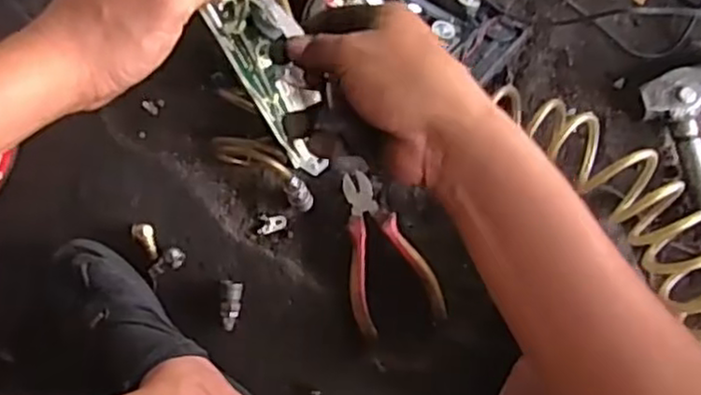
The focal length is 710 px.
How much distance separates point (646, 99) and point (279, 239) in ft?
1.306

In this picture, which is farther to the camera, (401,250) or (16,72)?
(401,250)

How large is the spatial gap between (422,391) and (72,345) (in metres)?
0.355

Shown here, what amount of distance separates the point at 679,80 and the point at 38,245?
68.6 centimetres

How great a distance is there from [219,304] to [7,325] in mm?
240

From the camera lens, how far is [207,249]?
29.53 inches

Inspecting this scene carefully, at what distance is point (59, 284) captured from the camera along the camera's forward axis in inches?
29.13

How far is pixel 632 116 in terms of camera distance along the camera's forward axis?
734 millimetres

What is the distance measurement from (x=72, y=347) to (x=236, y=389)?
0.171m

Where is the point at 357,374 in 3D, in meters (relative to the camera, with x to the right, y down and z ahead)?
(0.009, 0.184, 0.714)

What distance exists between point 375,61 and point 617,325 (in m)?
0.183

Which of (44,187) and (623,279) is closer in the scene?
(623,279)

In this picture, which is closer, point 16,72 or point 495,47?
point 16,72

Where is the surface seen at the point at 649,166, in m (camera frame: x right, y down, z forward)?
(0.282, -0.028, 0.656)

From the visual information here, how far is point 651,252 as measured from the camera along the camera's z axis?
0.673 metres

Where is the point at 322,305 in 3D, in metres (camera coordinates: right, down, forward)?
(-0.027, 0.114, 0.727)

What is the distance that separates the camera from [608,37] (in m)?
0.755

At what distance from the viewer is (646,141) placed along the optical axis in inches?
28.87

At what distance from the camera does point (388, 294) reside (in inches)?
28.21

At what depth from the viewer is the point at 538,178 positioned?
0.354 metres

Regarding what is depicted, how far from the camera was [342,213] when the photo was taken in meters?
0.733
